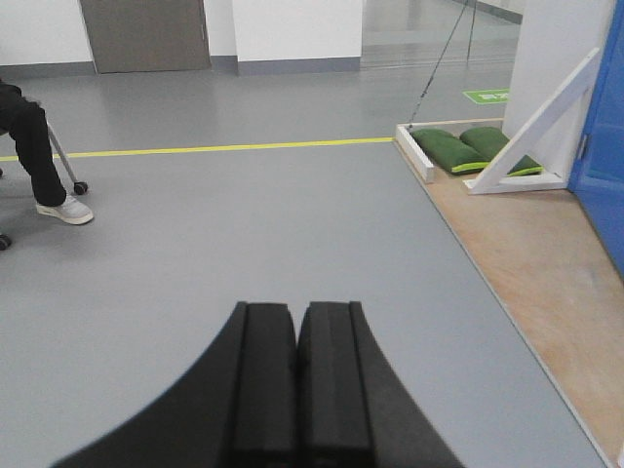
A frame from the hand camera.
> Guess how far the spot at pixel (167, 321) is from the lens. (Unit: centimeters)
around 142.8 cm
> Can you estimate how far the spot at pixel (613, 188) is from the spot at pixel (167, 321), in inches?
around 59.6 in
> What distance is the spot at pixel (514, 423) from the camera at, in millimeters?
around 1098 mm
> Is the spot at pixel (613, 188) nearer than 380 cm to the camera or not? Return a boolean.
true
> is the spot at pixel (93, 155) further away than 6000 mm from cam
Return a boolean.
false
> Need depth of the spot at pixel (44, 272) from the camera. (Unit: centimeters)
around 165.6 cm
